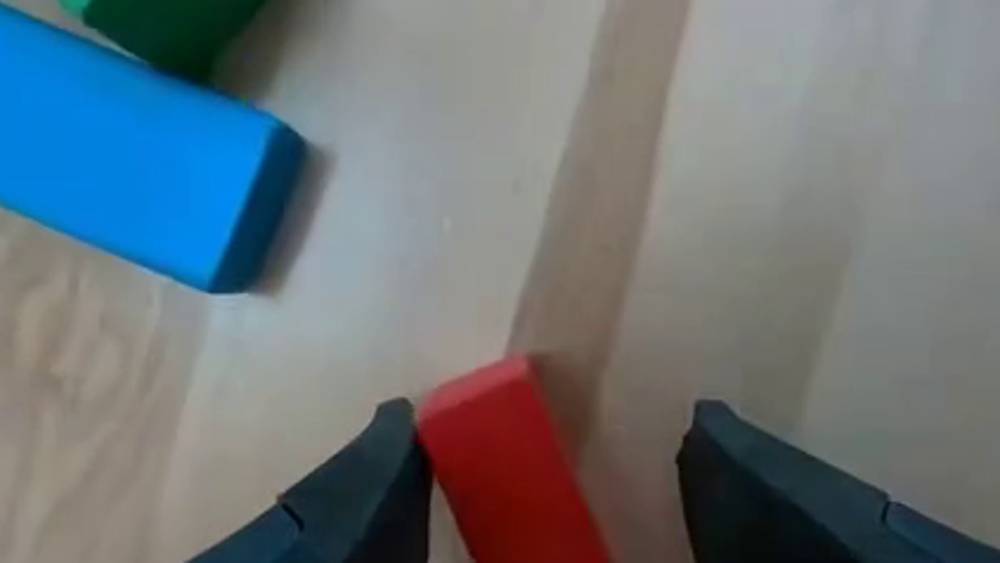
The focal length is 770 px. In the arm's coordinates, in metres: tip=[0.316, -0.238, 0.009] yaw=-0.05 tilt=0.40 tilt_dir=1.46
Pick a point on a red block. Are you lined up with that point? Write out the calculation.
Red block: pixel (535, 540)
Where the gripper would land: (553, 443)
Gap right in the image ≈ -0.005 m
Gap up in the image ≈ -0.009 m
Image right, in the arm's axes = (cos(yaw), sin(yaw)) = (cos(-0.05), sin(-0.05)) = (0.999, -0.050)
Image up, in the arm's axes = (-sin(yaw), cos(yaw)) = (0.050, 0.999)
Move = gap right · image right + gap up · image up = -0.005 · (0.999, -0.050) + (-0.009) · (0.050, 0.999) = (-0.005, -0.009) m
Target = tip + move = (0.316, -0.238) + (-0.005, -0.009) = (0.311, -0.247) m
Distance to move = √((-0.005)² + (-0.009)²) = 0.010 m
Lined up (within 0.02 m)? 0.010 < 0.02, so yes
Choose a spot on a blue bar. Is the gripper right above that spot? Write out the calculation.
Blue bar: pixel (5, 93)
Where the gripper would land: (553, 443)
Gap right in the image ≈ -0.071 m
Gap up in the image ≈ 0.046 m
Image right, in the arm's axes = (cos(yaw), sin(yaw)) = (cos(-0.05), sin(-0.05)) = (0.999, -0.050)
Image up, in the arm's axes = (-sin(yaw), cos(yaw)) = (0.050, 0.999)
Move = gap right · image right + gap up · image up = -0.071 · (0.999, -0.050) + 0.046 · (0.050, 0.999) = (-0.069, 0.050) m
Target = tip + move = (0.316, -0.238) + (-0.069, 0.050) = (0.247, -0.188) m
Distance to move = √((-0.069)² + 0.050²) = 0.085 m
Lined up (within 0.02 m)? 0.085 ≥ 0.02, so no
